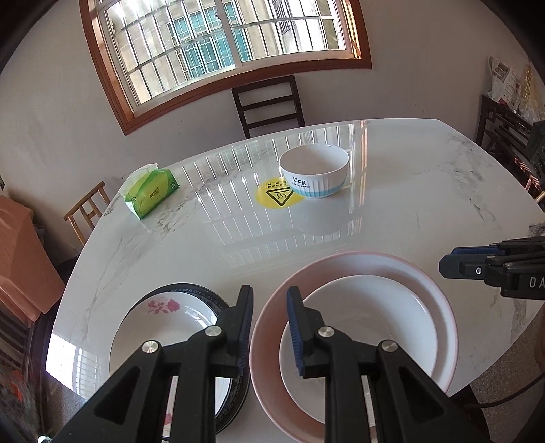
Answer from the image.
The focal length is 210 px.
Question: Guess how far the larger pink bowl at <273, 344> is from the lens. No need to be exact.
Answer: Approx. 13 cm

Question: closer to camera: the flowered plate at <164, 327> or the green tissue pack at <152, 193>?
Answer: The flowered plate

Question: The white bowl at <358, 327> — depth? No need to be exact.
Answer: Approx. 16 cm

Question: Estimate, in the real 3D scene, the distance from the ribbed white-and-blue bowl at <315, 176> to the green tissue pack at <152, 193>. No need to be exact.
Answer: Approx. 38 cm

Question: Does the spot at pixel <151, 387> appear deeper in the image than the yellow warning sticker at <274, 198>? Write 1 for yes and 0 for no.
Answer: 0

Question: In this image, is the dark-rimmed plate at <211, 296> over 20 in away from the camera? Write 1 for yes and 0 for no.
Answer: 0

